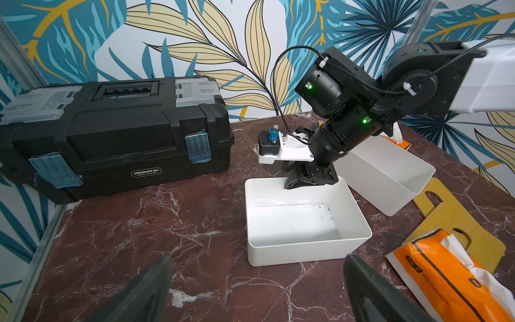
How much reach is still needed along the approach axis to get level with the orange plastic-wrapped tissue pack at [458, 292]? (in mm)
96 mm
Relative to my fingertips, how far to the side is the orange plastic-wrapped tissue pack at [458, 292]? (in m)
0.306 m to the right
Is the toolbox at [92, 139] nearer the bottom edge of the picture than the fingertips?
no
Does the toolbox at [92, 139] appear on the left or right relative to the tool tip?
left
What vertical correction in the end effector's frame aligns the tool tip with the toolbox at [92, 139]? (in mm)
26 mm down
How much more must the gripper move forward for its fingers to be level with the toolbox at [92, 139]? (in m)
0.243 m
